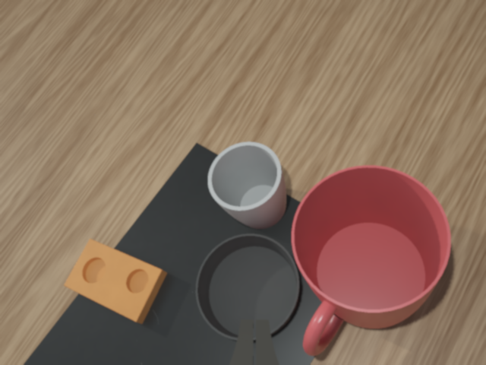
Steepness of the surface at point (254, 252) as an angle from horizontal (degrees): 0°
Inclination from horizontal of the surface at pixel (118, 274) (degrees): 0°
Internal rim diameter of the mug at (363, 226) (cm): 9 cm
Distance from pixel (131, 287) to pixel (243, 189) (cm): 14 cm
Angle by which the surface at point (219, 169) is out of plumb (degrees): 2°
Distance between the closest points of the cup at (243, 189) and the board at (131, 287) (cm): 8 cm
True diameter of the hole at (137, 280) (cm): 2 cm
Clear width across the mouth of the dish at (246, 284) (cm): 9 cm
